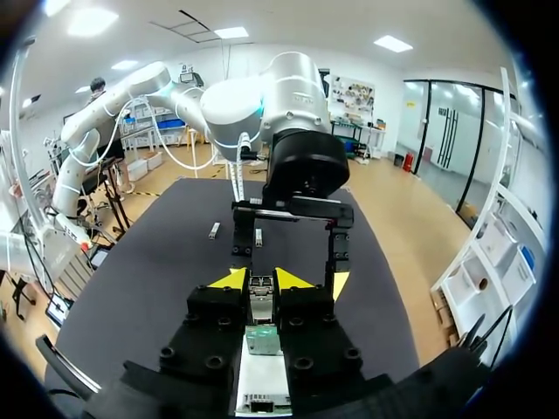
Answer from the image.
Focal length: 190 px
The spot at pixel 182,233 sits 0.424 m from the camera.
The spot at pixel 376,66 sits 2.765 m from the camera.
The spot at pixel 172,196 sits 0.574 m from the camera.
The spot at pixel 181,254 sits 0.367 m from the camera.
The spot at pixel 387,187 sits 2.445 m from the camera.
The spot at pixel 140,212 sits 1.751 m from the camera.
